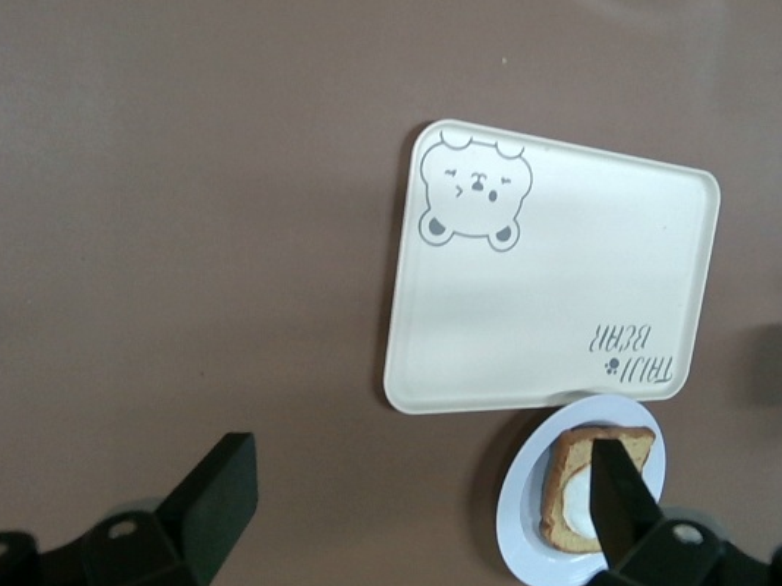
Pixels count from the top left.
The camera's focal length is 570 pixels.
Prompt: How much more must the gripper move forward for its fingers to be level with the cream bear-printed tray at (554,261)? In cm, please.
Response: 41.2 cm.

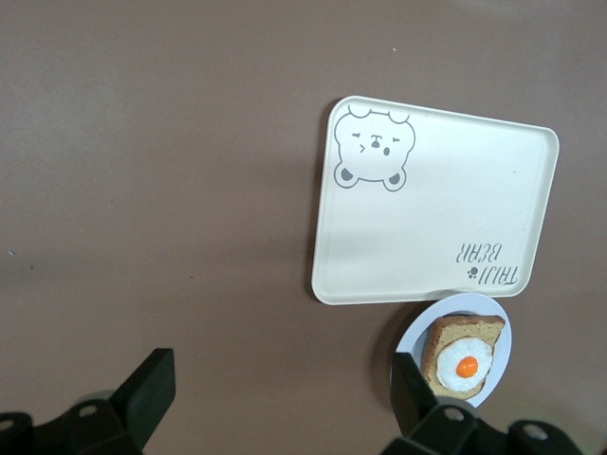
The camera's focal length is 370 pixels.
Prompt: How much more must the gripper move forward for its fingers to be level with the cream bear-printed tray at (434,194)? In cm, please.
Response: 35.8 cm.

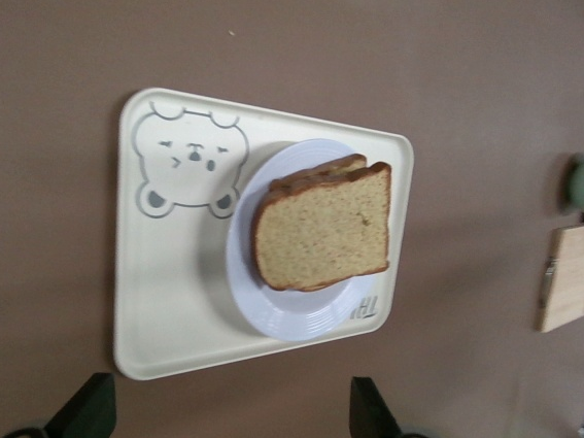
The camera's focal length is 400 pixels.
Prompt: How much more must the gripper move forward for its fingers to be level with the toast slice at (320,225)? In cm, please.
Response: 22.4 cm.

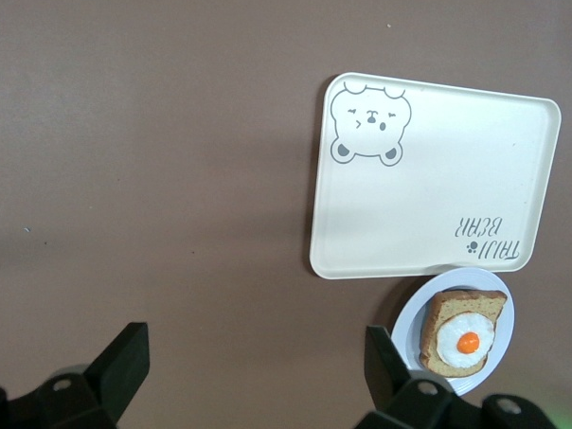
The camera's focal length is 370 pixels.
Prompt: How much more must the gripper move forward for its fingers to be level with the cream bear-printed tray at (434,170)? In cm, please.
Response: 35.8 cm.

